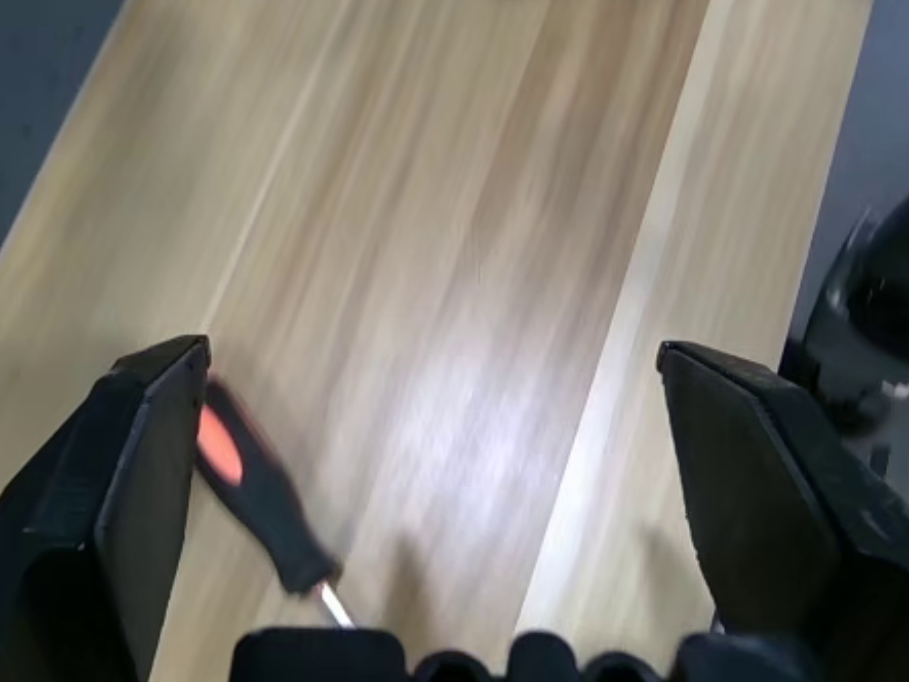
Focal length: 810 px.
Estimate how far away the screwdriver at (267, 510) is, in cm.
26.1
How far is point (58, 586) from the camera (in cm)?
7.9
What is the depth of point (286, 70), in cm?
32.5
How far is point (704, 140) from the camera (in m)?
0.279
